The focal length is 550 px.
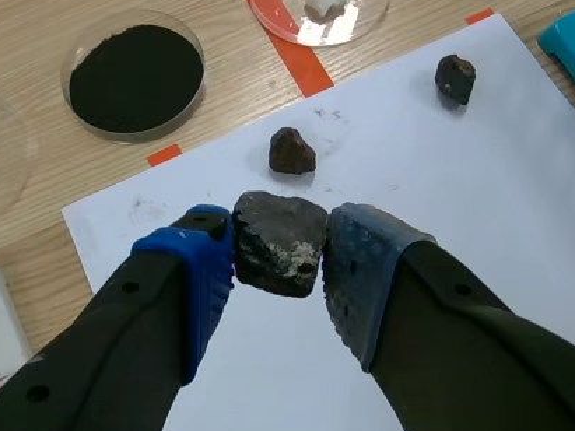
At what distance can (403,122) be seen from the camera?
334 millimetres

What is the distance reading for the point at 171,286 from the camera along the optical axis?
0.107 metres

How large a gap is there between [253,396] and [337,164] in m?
0.138

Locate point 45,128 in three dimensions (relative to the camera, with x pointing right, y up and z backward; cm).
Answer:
(-14.7, 5.3, -32.4)

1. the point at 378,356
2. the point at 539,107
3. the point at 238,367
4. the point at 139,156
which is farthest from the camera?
the point at 539,107

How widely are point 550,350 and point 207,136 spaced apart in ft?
0.866

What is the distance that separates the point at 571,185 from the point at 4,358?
319 mm

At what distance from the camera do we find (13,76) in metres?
0.337

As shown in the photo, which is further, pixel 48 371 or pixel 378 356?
pixel 378 356

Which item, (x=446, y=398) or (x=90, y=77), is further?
(x=90, y=77)

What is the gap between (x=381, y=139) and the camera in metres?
0.329

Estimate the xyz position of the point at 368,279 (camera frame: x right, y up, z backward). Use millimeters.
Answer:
(18, -14, -125)

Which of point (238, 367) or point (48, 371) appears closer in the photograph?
point (48, 371)

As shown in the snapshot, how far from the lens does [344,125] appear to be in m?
0.331

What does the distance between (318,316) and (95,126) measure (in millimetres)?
171

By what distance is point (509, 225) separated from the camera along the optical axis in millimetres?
313

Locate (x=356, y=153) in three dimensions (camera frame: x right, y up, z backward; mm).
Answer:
(39, 36, -325)

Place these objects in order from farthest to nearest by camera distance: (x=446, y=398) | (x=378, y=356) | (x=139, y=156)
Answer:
(x=139, y=156), (x=378, y=356), (x=446, y=398)

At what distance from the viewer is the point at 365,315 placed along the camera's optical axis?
12.7 cm

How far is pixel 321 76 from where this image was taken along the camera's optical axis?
34.3cm

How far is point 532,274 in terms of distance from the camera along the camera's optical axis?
0.303 meters

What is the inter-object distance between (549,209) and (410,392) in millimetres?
239

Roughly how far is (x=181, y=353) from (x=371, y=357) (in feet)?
0.145
